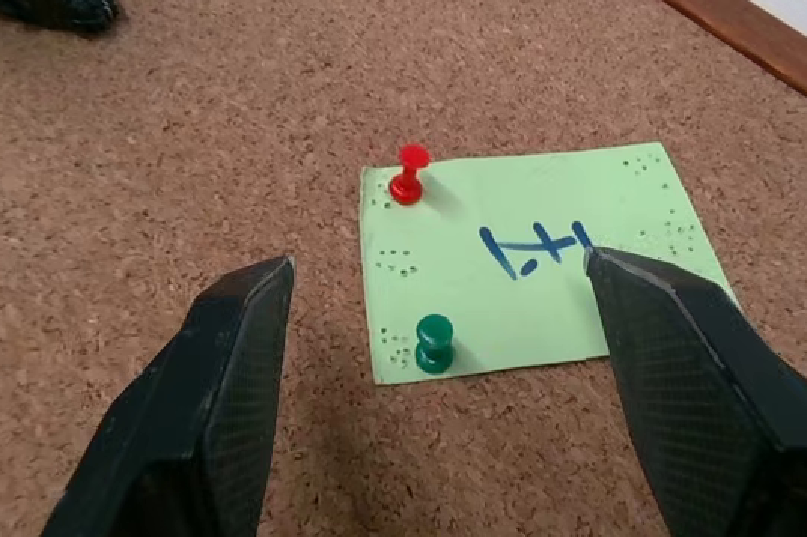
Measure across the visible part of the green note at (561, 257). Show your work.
True size ≈ 7.7 cm
Opposite edges: (364, 277), (707, 243)
Size in pixels = √((707 − 364)² + (277 − 243)²) = 345 px
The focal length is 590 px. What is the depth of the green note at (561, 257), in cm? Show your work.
Distance from the camera = focal length × true size / size in pixels = 590 × 7.7 / 345 = 13.2 cm
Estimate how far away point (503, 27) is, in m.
0.168
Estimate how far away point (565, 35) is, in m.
0.167
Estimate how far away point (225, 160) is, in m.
0.141
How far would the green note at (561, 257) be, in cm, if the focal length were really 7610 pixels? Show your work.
Distance from the camera = focal length × true size / size in pixels = 7610 × 7.7 / 345 = 169.8 cm
